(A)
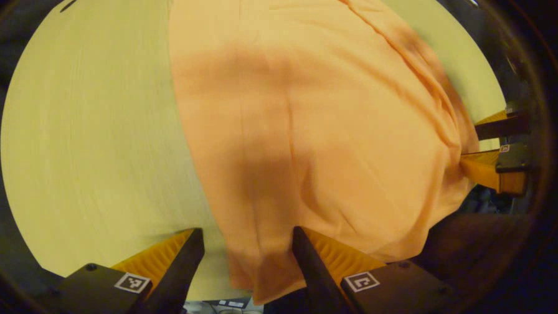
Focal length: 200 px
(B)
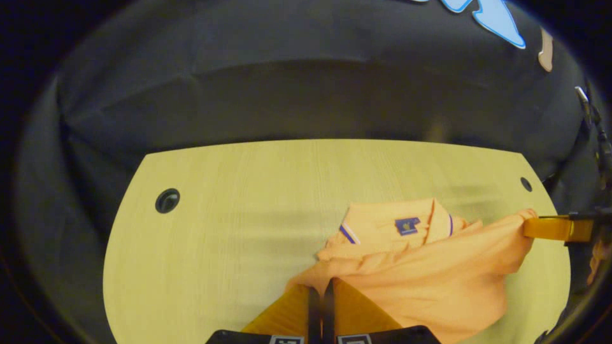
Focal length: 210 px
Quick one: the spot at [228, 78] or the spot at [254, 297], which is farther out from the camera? spot at [228, 78]
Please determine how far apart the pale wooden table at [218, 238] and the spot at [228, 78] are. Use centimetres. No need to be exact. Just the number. 32
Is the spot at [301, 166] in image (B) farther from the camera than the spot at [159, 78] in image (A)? Yes
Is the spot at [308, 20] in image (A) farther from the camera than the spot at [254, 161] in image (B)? No
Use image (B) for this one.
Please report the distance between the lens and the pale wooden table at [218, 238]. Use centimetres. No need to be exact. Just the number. 30
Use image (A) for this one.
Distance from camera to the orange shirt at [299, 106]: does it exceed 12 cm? Yes
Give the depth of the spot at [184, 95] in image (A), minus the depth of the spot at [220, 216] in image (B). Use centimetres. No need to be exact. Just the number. -19
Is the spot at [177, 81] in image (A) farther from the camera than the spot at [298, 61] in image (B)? No
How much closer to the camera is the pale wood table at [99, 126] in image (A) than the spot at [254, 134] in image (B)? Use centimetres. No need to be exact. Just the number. 30
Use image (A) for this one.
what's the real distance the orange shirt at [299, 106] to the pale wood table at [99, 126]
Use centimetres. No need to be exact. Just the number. 19
